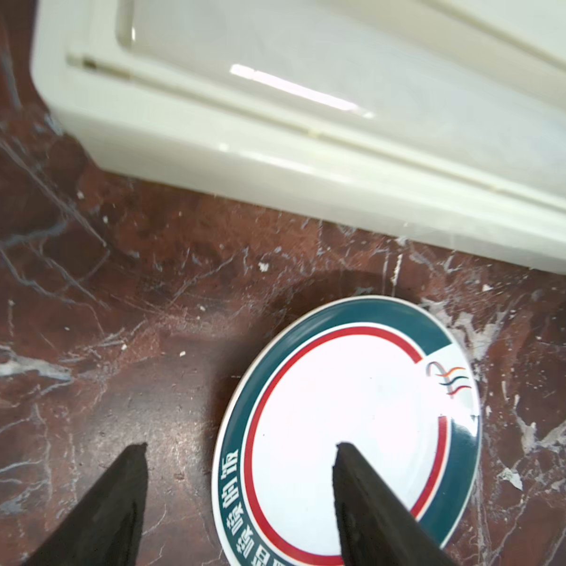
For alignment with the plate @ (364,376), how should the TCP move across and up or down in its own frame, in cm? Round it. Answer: right 8 cm, down 5 cm
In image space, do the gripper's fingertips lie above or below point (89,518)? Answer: above
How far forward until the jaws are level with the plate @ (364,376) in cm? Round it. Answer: 9 cm
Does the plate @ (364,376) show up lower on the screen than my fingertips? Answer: no
